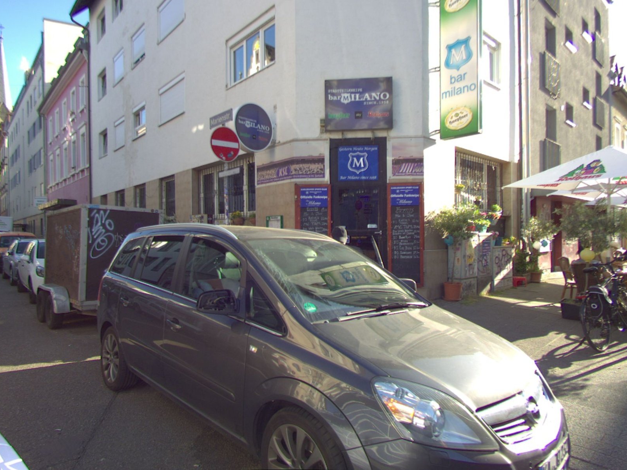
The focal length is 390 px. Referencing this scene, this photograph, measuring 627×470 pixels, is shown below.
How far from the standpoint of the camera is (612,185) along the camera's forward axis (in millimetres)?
10010

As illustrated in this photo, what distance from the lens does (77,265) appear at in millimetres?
5725

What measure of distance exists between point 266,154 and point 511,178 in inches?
274

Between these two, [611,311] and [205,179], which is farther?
[205,179]

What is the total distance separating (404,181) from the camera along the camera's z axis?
7.98 m

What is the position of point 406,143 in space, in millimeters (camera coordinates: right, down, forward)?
(1864, -1792, 7977)

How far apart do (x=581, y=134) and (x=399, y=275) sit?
55.6 ft

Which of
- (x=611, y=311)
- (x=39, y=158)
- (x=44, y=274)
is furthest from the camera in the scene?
(x=39, y=158)

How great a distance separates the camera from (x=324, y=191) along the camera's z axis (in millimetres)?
7942

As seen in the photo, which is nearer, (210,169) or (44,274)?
(44,274)

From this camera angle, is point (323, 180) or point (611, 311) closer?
point (611, 311)

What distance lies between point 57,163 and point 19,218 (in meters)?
22.4

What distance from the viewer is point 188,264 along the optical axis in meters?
3.09

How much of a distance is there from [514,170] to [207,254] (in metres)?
9.58

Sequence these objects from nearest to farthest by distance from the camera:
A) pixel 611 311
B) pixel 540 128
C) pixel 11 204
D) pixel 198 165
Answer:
1. pixel 611 311
2. pixel 198 165
3. pixel 540 128
4. pixel 11 204

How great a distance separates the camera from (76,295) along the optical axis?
5993 mm

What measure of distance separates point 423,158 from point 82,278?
6517 mm

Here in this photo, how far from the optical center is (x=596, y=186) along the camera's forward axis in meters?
10.3

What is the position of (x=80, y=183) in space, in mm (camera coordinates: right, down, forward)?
(-12917, -2777, 20951)

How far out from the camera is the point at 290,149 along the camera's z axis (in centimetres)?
808

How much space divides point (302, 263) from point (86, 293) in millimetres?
3959

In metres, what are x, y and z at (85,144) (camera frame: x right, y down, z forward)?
(-12.28, -4.72, 20.35)

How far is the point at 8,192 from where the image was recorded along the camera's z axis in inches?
1933
